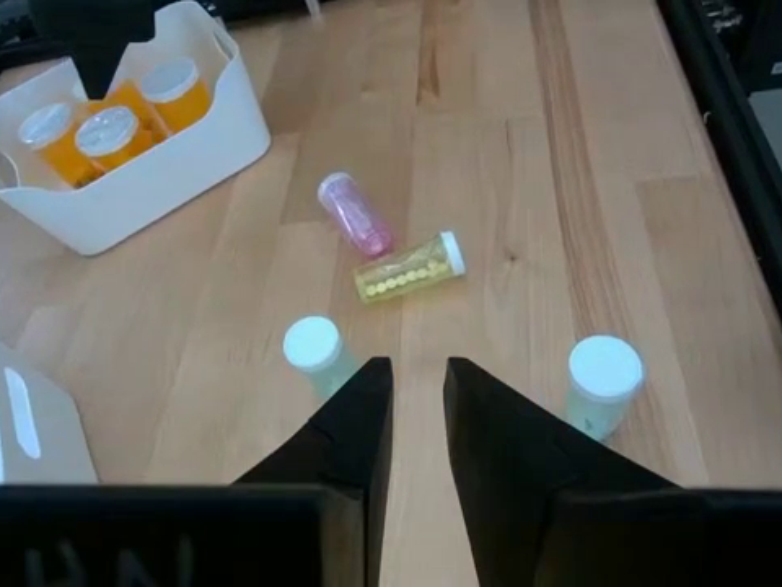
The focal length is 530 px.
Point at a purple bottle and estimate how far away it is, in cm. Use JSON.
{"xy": [365, 229], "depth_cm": 33.4}
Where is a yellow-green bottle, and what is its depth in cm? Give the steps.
Pixel: (404, 271)
Endpoints: (357, 285), (460, 250)
Size in pixels = √((460 - 357)² + (285 - 250)²) = 109 px
Real size ≈ 6.4 cm
Depth = focal length × real size / size in pixels = 530 × 6.4 / 109 = 31.1 cm
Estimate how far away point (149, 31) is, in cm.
30.7
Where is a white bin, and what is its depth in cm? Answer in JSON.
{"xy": [93, 214], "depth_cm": 38.1}
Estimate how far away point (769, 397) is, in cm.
24.0
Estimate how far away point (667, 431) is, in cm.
24.2
